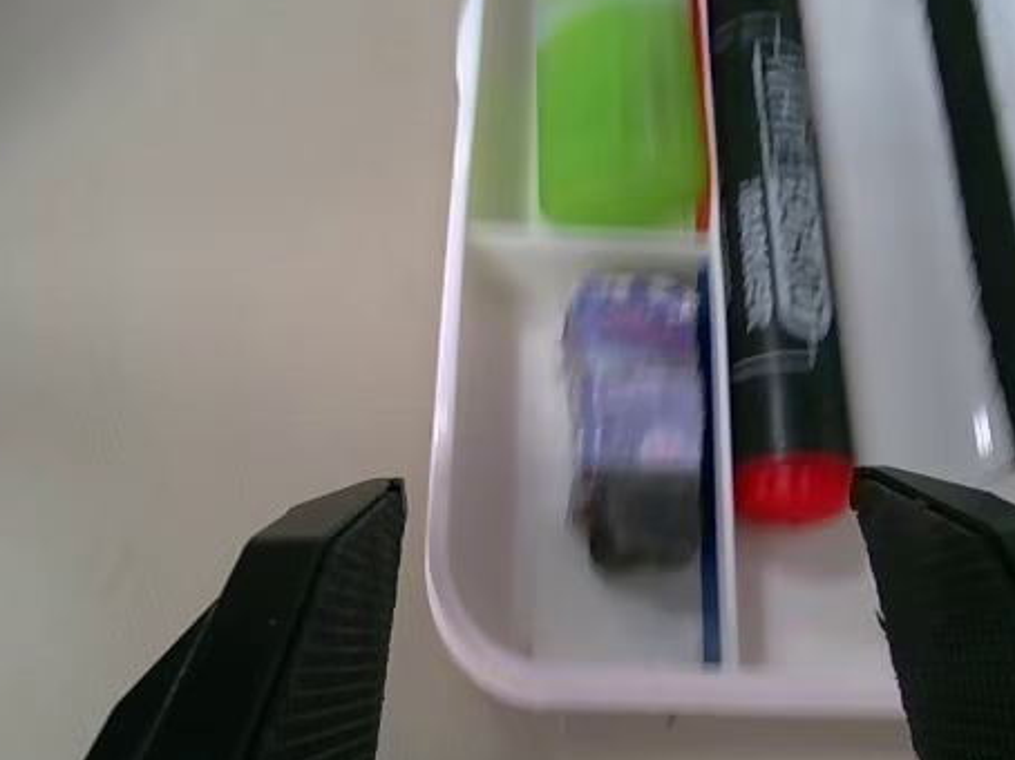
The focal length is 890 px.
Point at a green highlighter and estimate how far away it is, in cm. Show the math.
Location: (620, 95)
Opposite edges: (537, 59), (694, 59)
Size in the image = 694 - 537 = 157 px
True size ≈ 2.5 cm
Distance = focal length × true size / size in the image = 890 × 2.5 / 157 = 14.2 cm
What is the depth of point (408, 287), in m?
0.15
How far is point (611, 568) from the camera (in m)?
0.13
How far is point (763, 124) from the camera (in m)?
0.14
